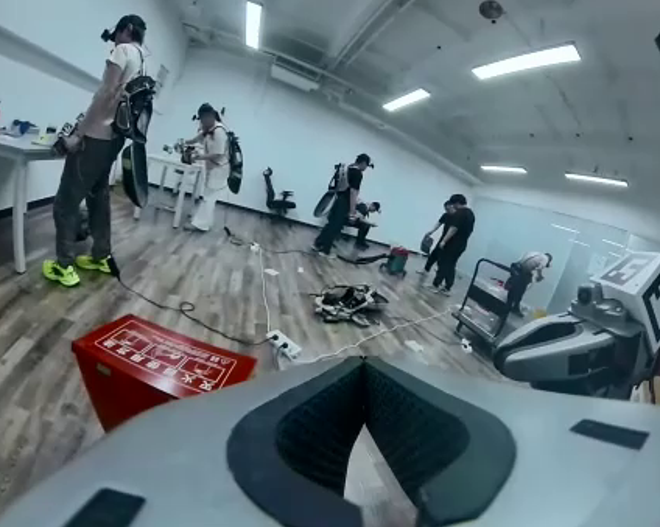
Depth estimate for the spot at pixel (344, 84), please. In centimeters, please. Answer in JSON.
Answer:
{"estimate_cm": 395.7}
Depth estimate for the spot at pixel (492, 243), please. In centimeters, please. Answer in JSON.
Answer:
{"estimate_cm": 523.1}
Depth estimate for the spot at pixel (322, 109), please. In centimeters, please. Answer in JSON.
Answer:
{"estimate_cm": 450.1}
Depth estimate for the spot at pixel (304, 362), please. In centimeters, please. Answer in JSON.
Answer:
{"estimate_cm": 132.0}
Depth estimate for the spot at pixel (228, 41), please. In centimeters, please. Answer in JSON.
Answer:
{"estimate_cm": 331.1}
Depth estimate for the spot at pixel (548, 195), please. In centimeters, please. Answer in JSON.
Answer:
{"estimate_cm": 405.3}
